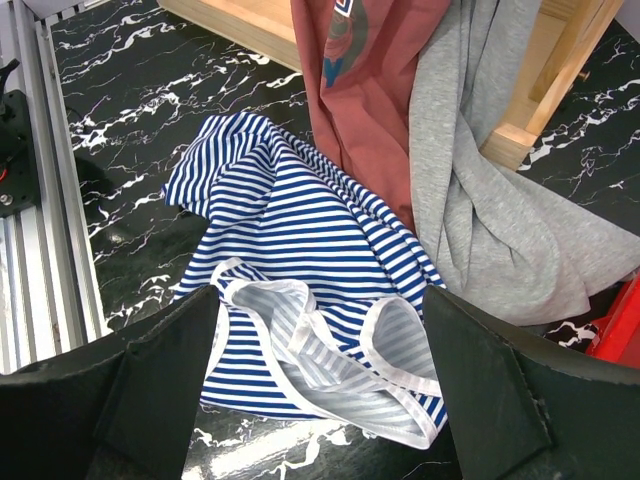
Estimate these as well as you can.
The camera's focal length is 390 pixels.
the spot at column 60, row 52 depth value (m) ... 0.59
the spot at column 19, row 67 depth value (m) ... 0.59
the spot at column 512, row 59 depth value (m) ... 0.32
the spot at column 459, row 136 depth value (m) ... 0.38
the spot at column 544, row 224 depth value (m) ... 0.37
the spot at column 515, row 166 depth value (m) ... 0.42
